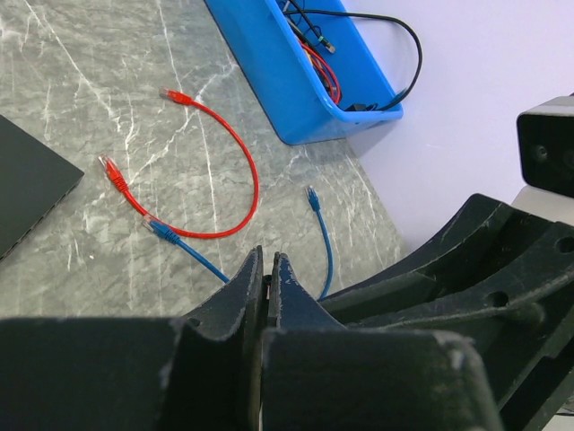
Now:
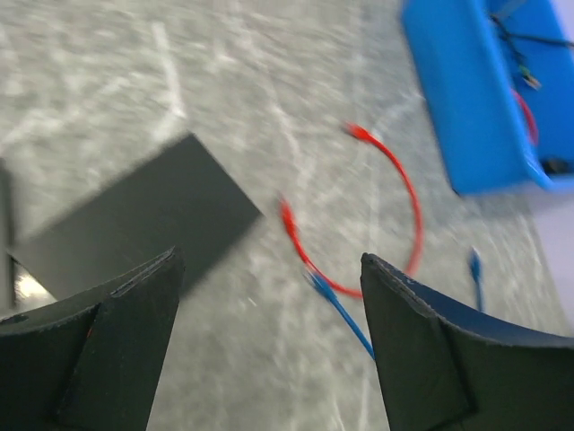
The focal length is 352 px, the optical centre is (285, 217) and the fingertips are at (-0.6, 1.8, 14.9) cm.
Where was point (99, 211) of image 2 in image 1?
out of view
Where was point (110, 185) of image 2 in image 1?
out of view
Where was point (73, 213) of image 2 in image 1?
out of view
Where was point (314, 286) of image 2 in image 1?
[160, 236]
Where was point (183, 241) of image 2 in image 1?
out of view
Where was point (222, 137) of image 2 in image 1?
[25, 108]
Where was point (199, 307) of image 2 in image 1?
[28, 271]
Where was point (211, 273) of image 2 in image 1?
[36, 237]
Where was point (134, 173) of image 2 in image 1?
out of view
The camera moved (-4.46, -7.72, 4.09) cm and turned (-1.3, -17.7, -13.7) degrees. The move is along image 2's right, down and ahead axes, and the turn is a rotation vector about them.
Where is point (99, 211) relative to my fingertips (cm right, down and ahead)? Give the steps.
Same point in image 1: out of view, so can't triangulate
Depth by eye: about 24.7 cm
Right of the camera = (x - centre x) * depth / focal length = (99 - 285) * 24.7 / 352 = -13.1 cm
Down from the camera = (y - centre y) * depth / focal length = (211 - 217) * 24.7 / 352 = -0.4 cm
From the fingertips = (right, down, depth) - fingertips = (-13.1, -0.4, 24.7) - (-0.6, 1.8, 14.9) = (-12.5, -2.2, 9.8) cm
Between the fingers? no
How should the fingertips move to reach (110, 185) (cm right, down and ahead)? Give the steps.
Same point in image 1: out of view, so can't triangulate
Depth by eye: about 25.6 cm
Right of the camera = (x - centre x) * depth / focal length = (110 - 285) * 25.6 / 352 = -12.7 cm
Down from the camera = (y - centre y) * depth / focal length = (185 - 217) * 25.6 / 352 = -2.3 cm
From the fingertips = (right, down, depth) - fingertips = (-12.7, -2.3, 25.6) - (-0.6, 1.8, 14.9) = (-12.1, -4.1, 10.7) cm
Between the fingers? no
